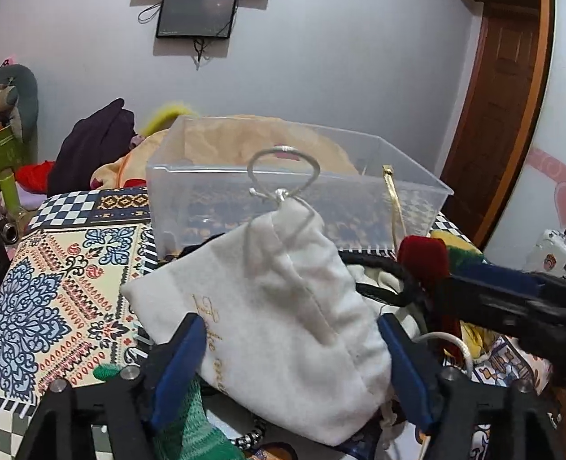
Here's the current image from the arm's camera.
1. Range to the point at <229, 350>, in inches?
4.0
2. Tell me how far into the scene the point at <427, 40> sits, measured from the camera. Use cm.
150.6
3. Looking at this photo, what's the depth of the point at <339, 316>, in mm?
93
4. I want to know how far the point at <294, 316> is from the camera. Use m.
0.100
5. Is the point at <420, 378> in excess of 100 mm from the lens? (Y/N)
N
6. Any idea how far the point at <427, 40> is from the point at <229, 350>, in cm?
232.6
